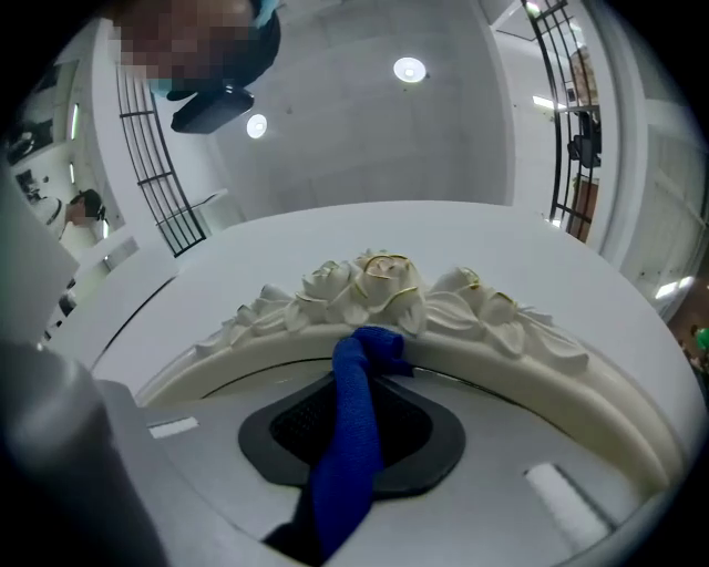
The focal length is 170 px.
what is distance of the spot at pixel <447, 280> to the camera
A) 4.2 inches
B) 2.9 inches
A
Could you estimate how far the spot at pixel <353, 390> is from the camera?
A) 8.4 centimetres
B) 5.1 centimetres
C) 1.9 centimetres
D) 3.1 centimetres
A
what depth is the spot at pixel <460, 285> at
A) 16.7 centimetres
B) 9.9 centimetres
B
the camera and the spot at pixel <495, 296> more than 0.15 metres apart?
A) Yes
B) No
B
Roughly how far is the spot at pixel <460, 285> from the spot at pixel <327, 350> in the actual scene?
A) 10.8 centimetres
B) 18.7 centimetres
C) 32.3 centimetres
A
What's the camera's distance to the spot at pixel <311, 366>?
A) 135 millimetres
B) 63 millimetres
A
